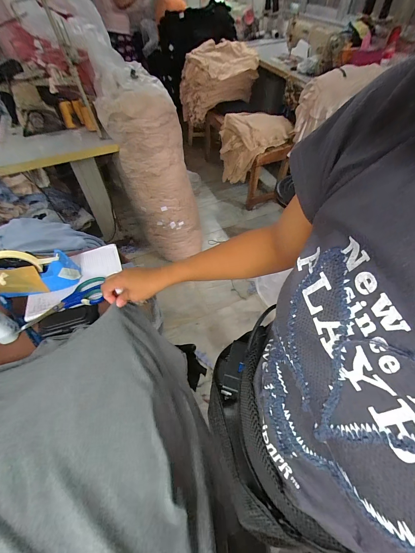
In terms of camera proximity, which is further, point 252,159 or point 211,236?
point 211,236

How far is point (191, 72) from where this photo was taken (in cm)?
172.3

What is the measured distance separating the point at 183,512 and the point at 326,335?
0.325 m

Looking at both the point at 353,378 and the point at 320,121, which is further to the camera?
the point at 320,121

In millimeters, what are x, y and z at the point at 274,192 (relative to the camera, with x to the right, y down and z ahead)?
(536, -671, 1976)

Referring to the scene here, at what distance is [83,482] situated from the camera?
0.332 metres

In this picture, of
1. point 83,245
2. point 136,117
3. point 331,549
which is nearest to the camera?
point 331,549

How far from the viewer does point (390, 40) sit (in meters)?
1.582

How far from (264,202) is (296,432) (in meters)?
1.968

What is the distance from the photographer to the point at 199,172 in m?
2.086

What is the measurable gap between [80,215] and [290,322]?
1955 mm

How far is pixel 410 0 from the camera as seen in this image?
154.5cm

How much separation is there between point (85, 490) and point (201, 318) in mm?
1132

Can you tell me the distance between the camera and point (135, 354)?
0.437 m

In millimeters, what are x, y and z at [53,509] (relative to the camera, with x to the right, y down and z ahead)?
(-195, 295, 312)

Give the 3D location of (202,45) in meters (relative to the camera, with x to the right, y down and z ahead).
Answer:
(-0.032, -1.613, 1.719)

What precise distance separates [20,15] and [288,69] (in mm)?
1599

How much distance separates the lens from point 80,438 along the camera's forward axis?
366 millimetres

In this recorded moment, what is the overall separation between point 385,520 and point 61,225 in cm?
102.3

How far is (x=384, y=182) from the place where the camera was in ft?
0.521

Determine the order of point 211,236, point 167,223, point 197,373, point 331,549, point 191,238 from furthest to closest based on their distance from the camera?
point 211,236
point 191,238
point 167,223
point 197,373
point 331,549

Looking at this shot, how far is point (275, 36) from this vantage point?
206.4 cm
